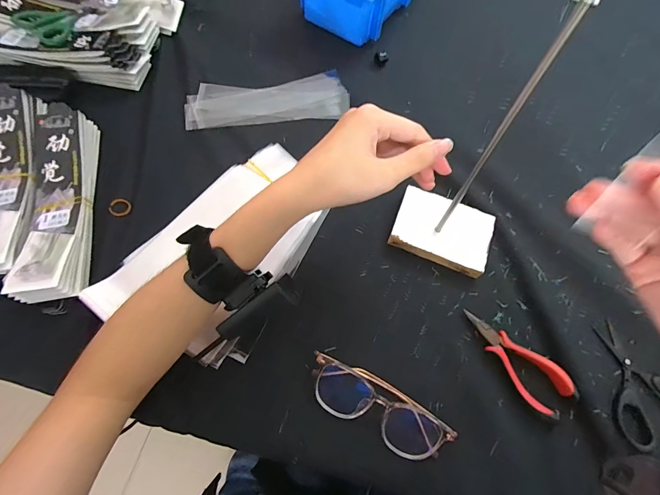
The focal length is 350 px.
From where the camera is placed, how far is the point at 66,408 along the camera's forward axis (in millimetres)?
243

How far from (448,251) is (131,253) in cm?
32.6

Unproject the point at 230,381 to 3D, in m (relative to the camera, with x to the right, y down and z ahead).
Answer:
(-0.095, 0.128, 0.336)

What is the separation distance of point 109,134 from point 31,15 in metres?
0.186

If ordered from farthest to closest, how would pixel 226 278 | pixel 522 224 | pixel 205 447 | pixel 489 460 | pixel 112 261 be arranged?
pixel 205 447
pixel 522 224
pixel 112 261
pixel 489 460
pixel 226 278

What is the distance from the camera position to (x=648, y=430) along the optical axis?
321 millimetres

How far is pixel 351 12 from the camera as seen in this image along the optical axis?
1.463 feet

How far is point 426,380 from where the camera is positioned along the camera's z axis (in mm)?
335

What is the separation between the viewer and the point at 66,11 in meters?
0.443

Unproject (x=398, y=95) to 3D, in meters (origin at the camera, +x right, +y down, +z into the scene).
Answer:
(0.091, -0.201, 0.461)

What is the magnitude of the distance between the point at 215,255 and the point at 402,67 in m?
0.380

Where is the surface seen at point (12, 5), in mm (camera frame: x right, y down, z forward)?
(-395, -302, 428)

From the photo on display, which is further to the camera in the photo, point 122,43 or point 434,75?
point 434,75

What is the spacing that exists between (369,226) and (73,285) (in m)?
0.298

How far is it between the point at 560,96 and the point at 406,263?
0.317 meters

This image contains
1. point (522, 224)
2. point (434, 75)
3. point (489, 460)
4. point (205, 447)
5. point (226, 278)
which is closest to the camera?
point (226, 278)

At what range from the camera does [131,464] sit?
92.1 centimetres

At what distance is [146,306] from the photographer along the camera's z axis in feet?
0.880

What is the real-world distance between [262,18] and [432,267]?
0.428 m

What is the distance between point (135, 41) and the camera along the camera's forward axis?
16.96 inches

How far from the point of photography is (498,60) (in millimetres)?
485

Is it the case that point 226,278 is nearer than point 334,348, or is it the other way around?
point 226,278

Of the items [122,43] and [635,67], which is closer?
[122,43]
